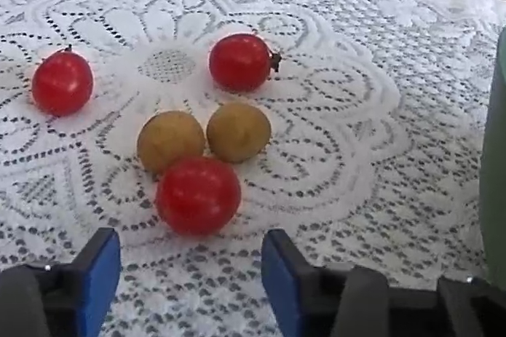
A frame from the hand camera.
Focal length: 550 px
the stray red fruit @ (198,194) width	32 millimetres.
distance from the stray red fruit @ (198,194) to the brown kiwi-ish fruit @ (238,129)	46 millimetres.
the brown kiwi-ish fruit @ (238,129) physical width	28 millimetres.
